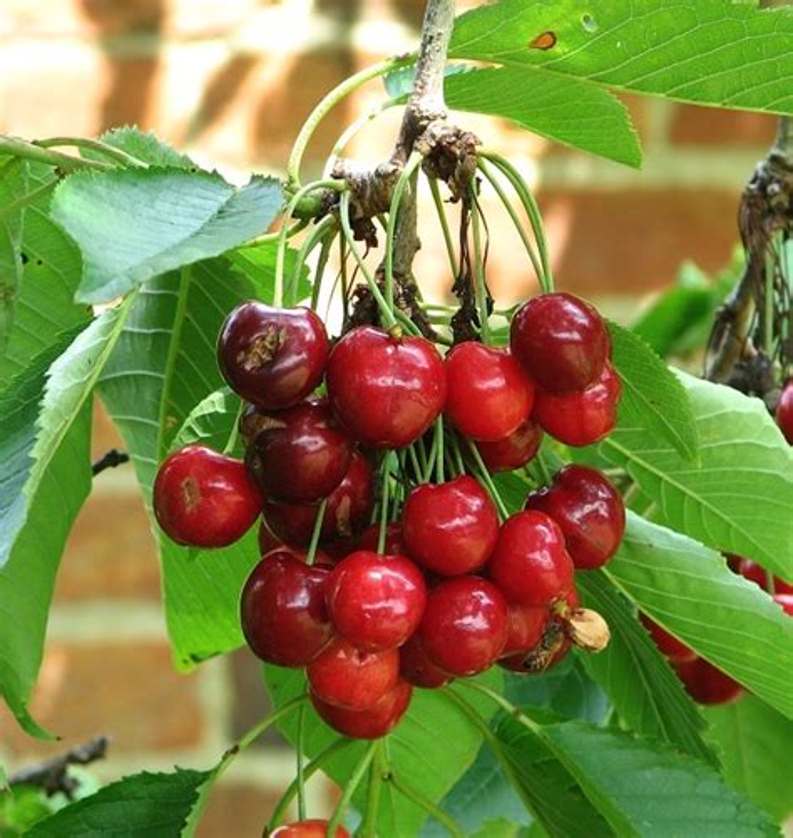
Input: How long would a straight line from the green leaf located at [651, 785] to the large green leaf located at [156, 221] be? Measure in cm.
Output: Best guess: 17.3 centimetres.
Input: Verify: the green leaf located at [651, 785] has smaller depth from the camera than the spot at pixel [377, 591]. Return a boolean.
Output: False
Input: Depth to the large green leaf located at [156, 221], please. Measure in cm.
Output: About 47.4 centimetres.
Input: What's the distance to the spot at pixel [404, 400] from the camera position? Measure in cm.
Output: It's 48.0 centimetres away.
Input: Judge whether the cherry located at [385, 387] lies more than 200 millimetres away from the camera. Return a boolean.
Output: True
